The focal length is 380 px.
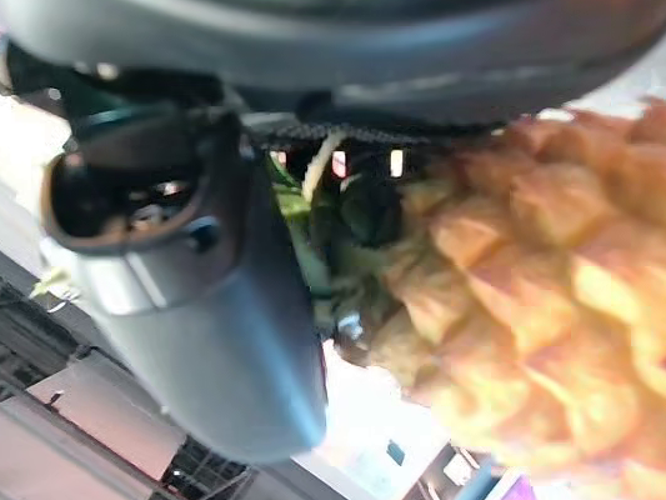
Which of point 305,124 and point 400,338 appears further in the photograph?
point 400,338

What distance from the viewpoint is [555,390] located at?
0.082 meters

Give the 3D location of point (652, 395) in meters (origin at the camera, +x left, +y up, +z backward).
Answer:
(-0.065, -0.030, -0.077)

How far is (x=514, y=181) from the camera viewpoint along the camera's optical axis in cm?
8.9

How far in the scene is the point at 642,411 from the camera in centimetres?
7.8

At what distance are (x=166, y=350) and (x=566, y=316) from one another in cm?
8.2

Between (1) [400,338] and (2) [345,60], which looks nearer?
(2) [345,60]

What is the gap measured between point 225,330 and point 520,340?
64mm

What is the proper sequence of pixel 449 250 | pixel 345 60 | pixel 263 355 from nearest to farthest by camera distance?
pixel 345 60, pixel 263 355, pixel 449 250

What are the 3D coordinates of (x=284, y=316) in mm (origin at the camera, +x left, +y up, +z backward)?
(10, -13, -73)

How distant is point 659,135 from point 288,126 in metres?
0.084

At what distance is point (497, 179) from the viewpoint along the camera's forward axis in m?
0.091

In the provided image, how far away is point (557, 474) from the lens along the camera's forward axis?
8.8cm

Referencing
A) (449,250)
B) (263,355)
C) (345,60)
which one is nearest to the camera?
(345,60)

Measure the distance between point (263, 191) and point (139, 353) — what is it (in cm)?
3.7

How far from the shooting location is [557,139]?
0.091 metres

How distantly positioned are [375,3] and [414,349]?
7.2 cm

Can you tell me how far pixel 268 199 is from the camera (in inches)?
2.58

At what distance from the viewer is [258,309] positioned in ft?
0.216

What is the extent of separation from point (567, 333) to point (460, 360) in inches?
0.92

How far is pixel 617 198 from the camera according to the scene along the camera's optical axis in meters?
0.084

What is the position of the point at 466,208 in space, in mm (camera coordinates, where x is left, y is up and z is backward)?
(-33, 10, -93)
